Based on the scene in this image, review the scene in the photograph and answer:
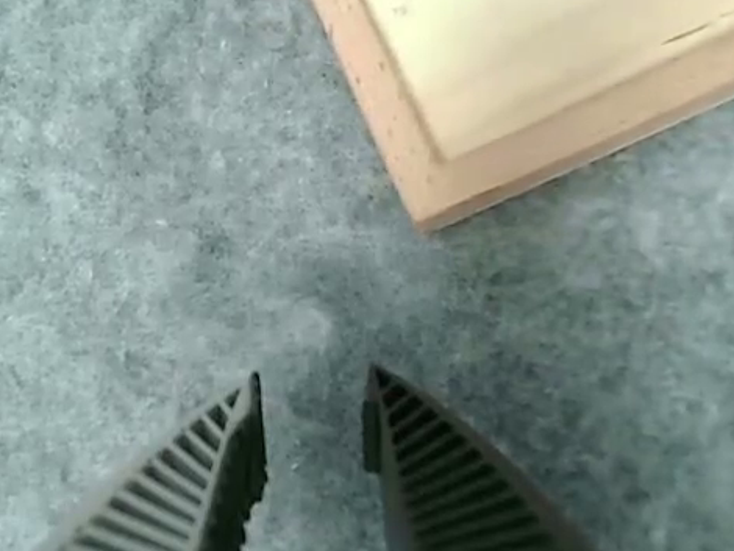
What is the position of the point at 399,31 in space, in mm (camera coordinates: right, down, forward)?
(7, -54, 159)

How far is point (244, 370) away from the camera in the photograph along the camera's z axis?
0.534 feet

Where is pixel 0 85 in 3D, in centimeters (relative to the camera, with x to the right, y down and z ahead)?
(-9.4, -4.9, 17.7)

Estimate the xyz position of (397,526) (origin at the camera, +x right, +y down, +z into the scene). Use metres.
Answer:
(0.004, 0.033, 0.094)

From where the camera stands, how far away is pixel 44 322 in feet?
0.556

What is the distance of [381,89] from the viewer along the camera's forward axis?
15.9 centimetres

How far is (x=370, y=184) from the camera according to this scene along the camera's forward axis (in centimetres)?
16.4

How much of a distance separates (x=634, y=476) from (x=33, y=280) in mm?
145

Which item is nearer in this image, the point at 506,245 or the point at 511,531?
the point at 511,531

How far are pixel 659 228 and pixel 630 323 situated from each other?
2.1 centimetres

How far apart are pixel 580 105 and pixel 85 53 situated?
119 millimetres

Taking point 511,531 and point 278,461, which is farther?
point 278,461

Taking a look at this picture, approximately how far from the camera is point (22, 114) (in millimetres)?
175

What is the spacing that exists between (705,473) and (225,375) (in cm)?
10.4

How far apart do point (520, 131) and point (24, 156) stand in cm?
12.0

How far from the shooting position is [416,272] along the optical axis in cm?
16.1

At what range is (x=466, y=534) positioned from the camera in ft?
0.291

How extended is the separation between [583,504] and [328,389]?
0.059 metres

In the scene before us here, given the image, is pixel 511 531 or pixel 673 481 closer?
pixel 511 531

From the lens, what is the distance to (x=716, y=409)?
0.151m

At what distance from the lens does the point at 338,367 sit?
0.161 m
